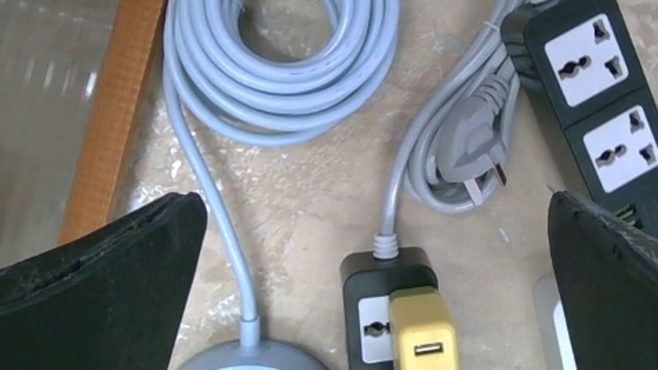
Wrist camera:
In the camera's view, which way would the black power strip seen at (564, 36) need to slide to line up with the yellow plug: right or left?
left

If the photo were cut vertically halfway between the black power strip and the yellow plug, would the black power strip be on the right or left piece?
right

